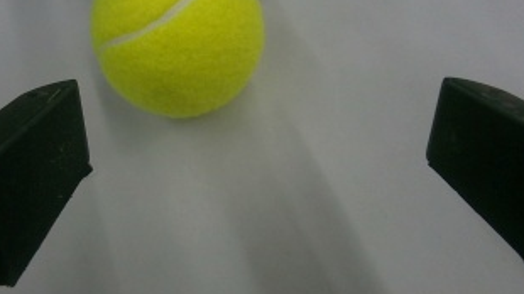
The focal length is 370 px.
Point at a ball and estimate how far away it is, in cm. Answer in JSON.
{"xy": [178, 29], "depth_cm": 11.6}
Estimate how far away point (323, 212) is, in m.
0.14
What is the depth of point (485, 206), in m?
0.07
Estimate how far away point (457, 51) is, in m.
0.18
